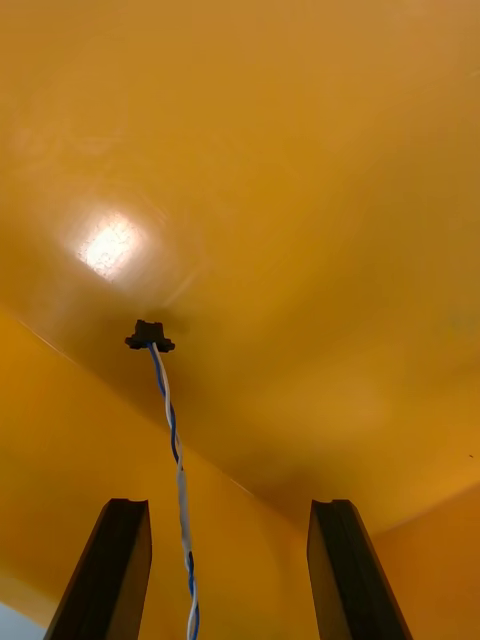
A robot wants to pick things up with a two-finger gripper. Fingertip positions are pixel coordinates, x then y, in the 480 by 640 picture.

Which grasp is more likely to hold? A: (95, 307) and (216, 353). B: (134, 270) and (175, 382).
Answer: A

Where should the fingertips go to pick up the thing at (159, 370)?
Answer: [[97, 320], [210, 357]]

